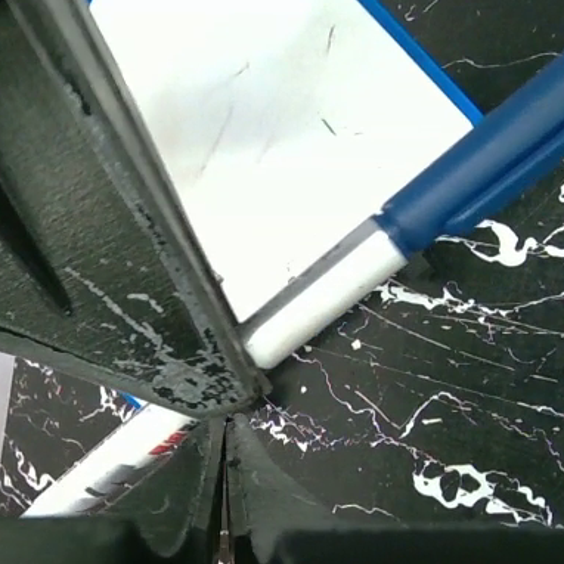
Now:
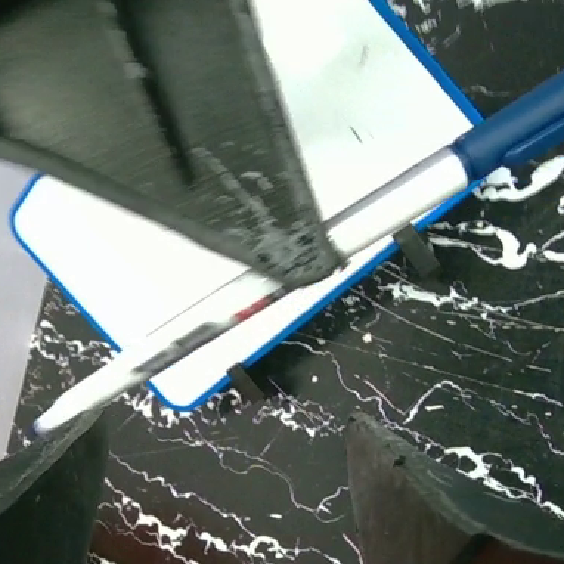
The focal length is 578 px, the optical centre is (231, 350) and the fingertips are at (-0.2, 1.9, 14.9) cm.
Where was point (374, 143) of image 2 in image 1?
[348, 137]
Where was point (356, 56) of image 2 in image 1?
[322, 37]
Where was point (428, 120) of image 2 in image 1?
[408, 105]
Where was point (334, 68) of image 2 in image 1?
[298, 50]
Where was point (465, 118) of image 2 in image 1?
[450, 102]
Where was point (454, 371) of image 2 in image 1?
[451, 381]
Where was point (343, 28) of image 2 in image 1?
[305, 5]
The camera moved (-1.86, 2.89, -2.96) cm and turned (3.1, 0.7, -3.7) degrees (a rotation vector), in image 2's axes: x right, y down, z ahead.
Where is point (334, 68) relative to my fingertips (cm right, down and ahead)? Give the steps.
Match in image 1: (298, 50)
Lens distortion: small
With the camera's turn undone = (298, 50) rotated by (-3.1, -0.7, 3.7) degrees = (307, 94)
Parallax in x = 307 - 334 = -27 px
Pixels from centre = 307 - 231 = 76 px
Depth = (focal length * move right - pixels from centre * move ahead) / parallax = (578 * (-1.86) - 76 * (-2.96)) / (-27) = (-1075.08 - (-224.96)) / (-27) = -850.12 / (-27) = 31.5 cm
Right of the camera = (x - centre x) * depth / focal length = (334 - 231) * 31.5 / 578 = 5.6 cm
Down from the camera = (y - centre y) * depth / focal length = (68 - 350) * 31.5 / 578 = -15.4 cm
From the fingertips = (right, down, depth) - fingertips = (5.6, -15.4, 31.5) - (-0.2, 1.9, 14.9) = (5.8, -17.3, 16.6) cm
Is that point where the fingertips would close? no
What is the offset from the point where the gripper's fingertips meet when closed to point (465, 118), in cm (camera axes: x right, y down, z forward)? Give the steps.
Match in image 1: (450, 102)
Lens distortion: small
With the camera's turn undone = (450, 102) rotated by (-3.1, -0.7, 3.7) degrees = (452, 153)
Parallax in y = 153 - 118 = 35 px
Pixels from centre = 153 - 350 = -197 px
Depth = (focal length * move down - pixels from centre * move ahead) / parallax = (578 * 2.89 - (-197) * (-2.96)) / 35 = (1670.42 - 583.12) / 35 = 1087.3 / 35 = 31.1 cm
Right of the camera ~ 12.8 cm
Down from the camera ~ -12.6 cm
From the fingertips = (right, down, depth) - fingertips = (12.8, -12.6, 31.1) - (-0.2, 1.9, 14.9) = (13.0, -14.5, 16.2) cm
Is that point where the fingertips would close? no
